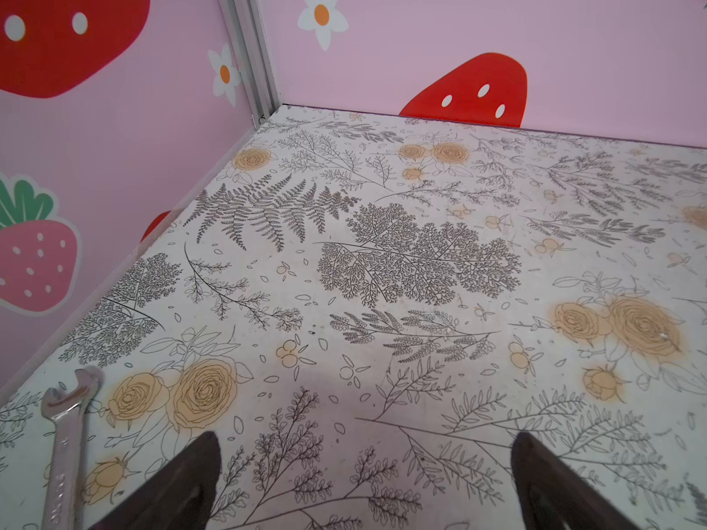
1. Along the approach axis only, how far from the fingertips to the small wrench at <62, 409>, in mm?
Approximately 58 millimeters.
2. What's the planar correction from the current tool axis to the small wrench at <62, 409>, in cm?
Left by 17.0 centimeters / down by 4.9 centimeters.
